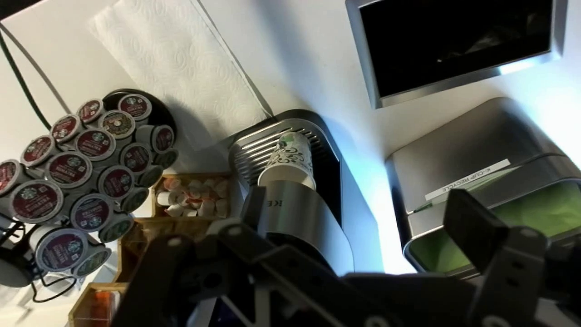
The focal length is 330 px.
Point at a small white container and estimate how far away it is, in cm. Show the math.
Location: (156, 136)
Opposite edges: (155, 126), (155, 152)
Apparent span = 152 - 126 = 26 px
Real span ≈ 4.4 cm
Distance = focal length * real span / apparent span = 330 * 4.4 / 26 = 55.8 cm
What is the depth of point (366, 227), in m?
0.612
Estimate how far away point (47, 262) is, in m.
0.378
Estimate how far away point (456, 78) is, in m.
0.526
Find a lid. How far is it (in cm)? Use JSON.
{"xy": [37, 196], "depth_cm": 39.0}
